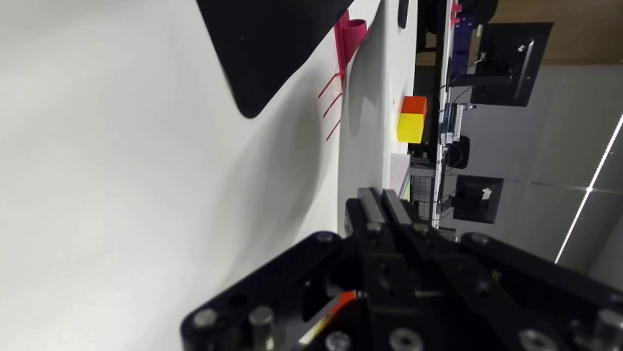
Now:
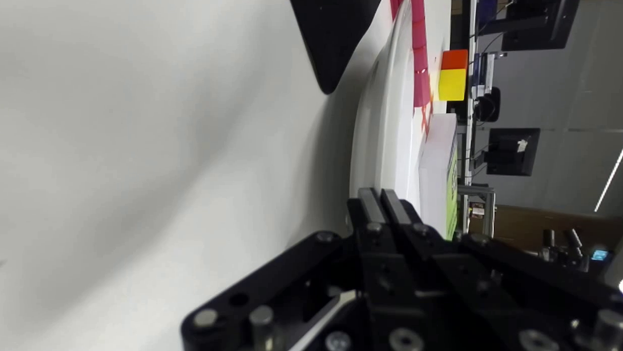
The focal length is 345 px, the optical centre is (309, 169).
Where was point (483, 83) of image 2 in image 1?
[452, 131]
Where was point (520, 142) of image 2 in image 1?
[485, 190]
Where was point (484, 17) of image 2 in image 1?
[455, 71]
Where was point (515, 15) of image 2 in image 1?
[483, 72]
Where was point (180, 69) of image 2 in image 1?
[57, 73]
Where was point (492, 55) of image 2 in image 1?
[461, 106]
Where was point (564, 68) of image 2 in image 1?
[528, 125]
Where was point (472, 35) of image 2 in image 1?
[443, 86]
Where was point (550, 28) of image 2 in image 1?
[514, 86]
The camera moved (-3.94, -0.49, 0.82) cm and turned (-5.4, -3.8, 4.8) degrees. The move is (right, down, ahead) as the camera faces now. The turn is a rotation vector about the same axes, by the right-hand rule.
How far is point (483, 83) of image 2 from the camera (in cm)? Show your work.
Match in image 1: (452, 131)
Lens distortion: small
With the camera's turn undone = (452, 131) rotated by (5.4, 3.8, -4.8) degrees = (477, 82)
Shift in x = 477 - 483 = -6 px, too small to triangulate
Estimated depth: about 260.7 cm
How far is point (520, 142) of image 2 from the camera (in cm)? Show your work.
Match in image 1: (485, 190)
Lens distortion: small
With the camera's turn undone = (485, 190) rotated by (5.4, 3.8, -4.8) degrees = (515, 141)
Shift in x = 515 - 520 = -5 px, too small to triangulate
Estimated depth: about 320.8 cm
